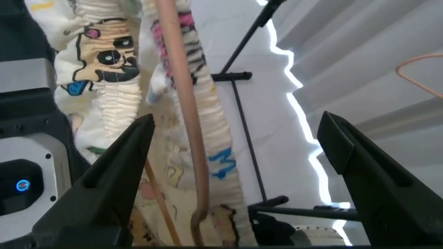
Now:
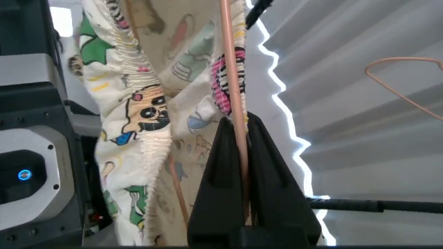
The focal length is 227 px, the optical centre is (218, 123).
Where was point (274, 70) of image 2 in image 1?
[290, 70]
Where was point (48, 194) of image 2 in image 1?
[45, 206]
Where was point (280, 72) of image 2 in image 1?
[297, 71]
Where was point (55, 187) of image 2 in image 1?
[51, 199]
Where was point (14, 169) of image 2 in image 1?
[13, 179]
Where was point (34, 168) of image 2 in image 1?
[32, 178]
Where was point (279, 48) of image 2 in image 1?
[293, 46]
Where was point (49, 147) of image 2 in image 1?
[47, 156]
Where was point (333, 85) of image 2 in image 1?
[353, 84]
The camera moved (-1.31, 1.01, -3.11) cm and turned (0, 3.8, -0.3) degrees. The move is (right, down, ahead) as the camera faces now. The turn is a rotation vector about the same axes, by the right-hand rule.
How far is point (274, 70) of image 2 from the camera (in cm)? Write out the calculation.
In image 1: (290, 70)
Lens distortion: small
Without the rotation = (290, 70) rotated by (0, -3.8, 0.3) degrees = (274, 71)
Disparity in y = 71 - 70 = 1 px, too small to triangulate
Estimated depth ~ 150.9 cm
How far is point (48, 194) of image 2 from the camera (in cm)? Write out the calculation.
In image 1: (45, 206)
Lens distortion: small
Without the rotation = (45, 206) rotated by (0, -3.8, 0.3) degrees = (19, 210)
Disparity in x = 19 - 48 = -29 px
Pixels from centre = 19 - 218 = -199 px
Depth = (focal length * move right - pixels from centre * move ahead) / disparity = (227 * (-1.31) - (-199) * (-3.11)) / (-29) = (-297.37 - 618.89) / (-29) = -916.26 / (-29) = 31.6 cm
